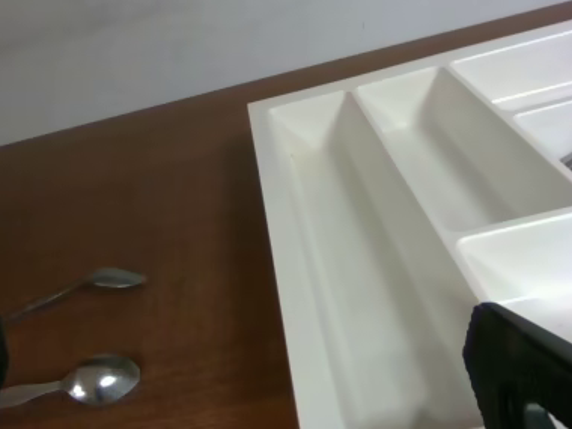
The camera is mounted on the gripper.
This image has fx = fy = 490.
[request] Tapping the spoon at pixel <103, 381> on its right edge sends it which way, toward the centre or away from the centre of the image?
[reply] Away from the centre
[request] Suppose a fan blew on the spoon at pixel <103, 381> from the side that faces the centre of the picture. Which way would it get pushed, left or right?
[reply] Left
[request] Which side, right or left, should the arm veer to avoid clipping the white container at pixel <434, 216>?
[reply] Left
